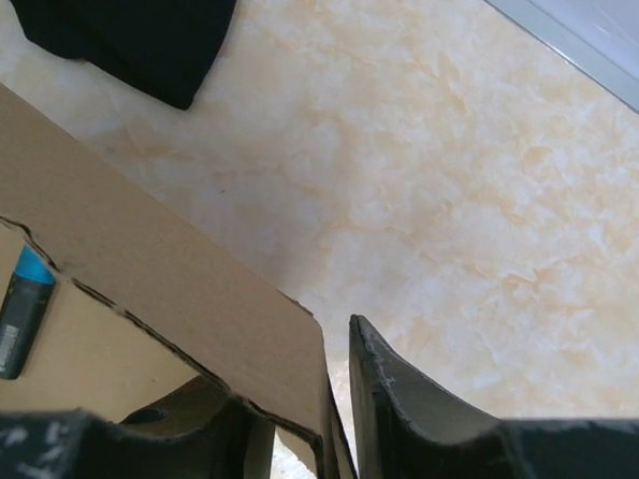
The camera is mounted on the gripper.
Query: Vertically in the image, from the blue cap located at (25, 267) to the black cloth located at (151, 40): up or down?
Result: Up
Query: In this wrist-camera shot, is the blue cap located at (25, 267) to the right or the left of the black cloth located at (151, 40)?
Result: Left
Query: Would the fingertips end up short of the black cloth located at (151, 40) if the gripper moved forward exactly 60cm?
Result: Nope
